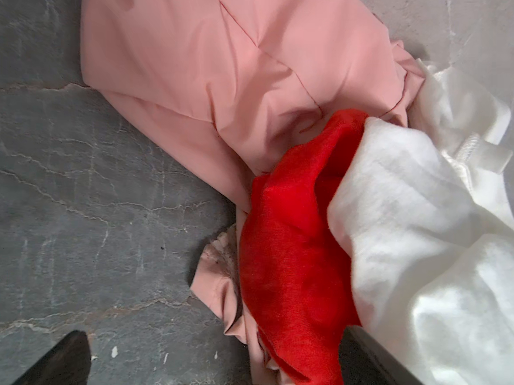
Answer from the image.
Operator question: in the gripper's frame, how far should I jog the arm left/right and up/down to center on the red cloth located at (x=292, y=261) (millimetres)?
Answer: right: 45 and down: 23
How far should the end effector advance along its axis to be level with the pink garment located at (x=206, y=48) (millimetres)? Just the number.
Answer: 137
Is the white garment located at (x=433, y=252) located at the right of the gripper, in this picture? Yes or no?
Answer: Yes.
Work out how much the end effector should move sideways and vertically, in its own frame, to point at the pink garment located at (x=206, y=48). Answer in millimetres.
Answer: left: 4 and up: 77
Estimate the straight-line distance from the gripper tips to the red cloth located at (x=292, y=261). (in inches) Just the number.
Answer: 3.4
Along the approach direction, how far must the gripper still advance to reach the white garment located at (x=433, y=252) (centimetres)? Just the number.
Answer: 6.0
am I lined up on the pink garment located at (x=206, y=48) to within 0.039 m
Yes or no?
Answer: No.
